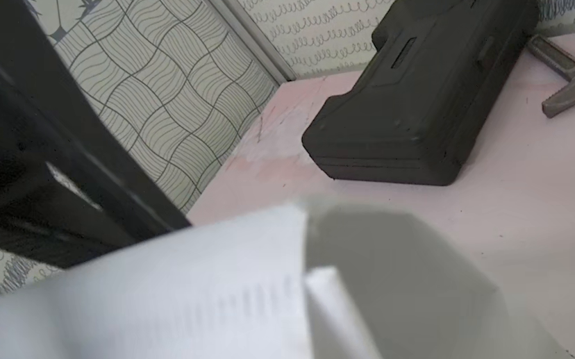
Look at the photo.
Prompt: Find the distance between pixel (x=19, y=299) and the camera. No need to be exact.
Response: Pixel (x=19, y=299) is at a depth of 4 inches.

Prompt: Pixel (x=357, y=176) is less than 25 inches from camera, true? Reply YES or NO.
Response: YES

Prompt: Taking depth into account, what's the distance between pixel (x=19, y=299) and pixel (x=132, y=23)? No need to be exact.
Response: Taking depth into account, pixel (x=19, y=299) and pixel (x=132, y=23) are 30 inches apart.

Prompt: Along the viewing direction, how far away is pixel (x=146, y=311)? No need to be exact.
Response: Pixel (x=146, y=311) lies at roughly 3 inches from the camera.

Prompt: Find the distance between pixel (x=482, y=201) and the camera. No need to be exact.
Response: From where the picture was taken, pixel (x=482, y=201) is about 15 inches away.

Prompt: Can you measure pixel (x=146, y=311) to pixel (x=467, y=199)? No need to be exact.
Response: The Euclidean distance from pixel (x=146, y=311) to pixel (x=467, y=199) measures 14 inches.

